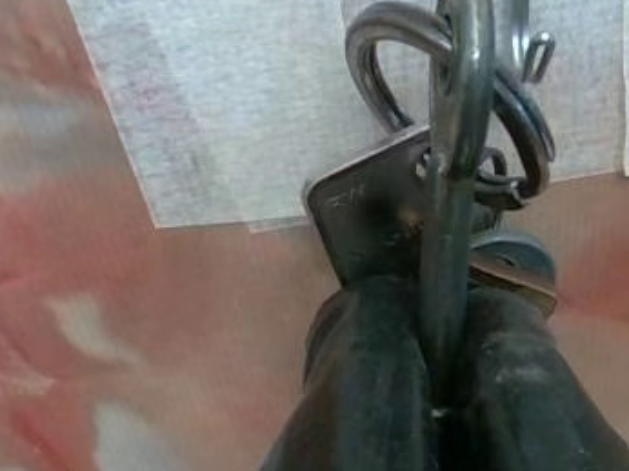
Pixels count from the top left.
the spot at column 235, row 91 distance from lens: 11 cm.
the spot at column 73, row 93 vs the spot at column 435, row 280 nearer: The spot at column 435, row 280.
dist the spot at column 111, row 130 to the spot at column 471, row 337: 7 cm.
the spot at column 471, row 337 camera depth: 8 cm.
